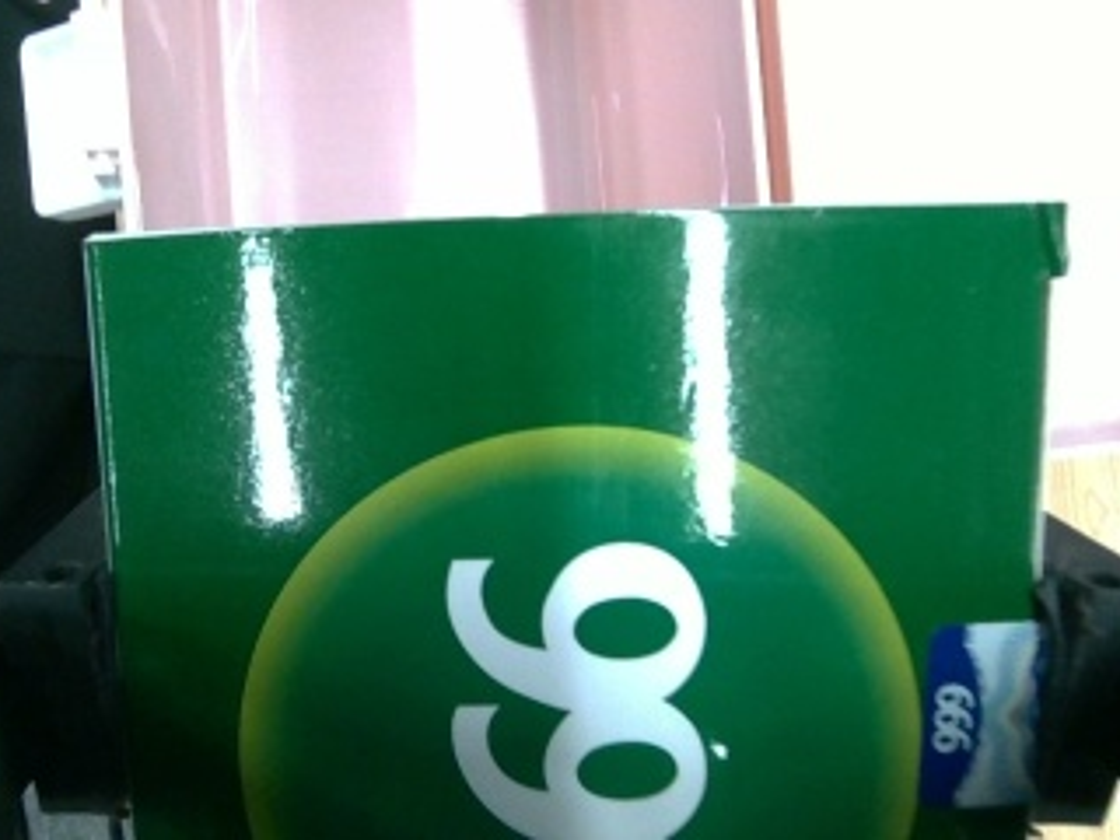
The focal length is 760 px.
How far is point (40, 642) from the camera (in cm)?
6.9
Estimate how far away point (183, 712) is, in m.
0.07
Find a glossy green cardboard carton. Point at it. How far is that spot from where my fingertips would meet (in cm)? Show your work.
Where the fingertips would meet: pixel (524, 463), depth ~ 11.2 cm
Glossy green cardboard carton: pixel (572, 481), depth ~ 6.6 cm
Ahead = object depth - fingertip depth = 6.6 - 11.2 = -4.6 cm
Right of the fingertips ~ 0.1 cm
Down from the fingertips ~ -0.1 cm
Distance = sqrt(ahead**2 + right**2 + down**2) = sqrt((-4.6)**2 + 0.1**2 + (-0.1)**2) = 4.6 cm
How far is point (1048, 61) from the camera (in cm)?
25.9
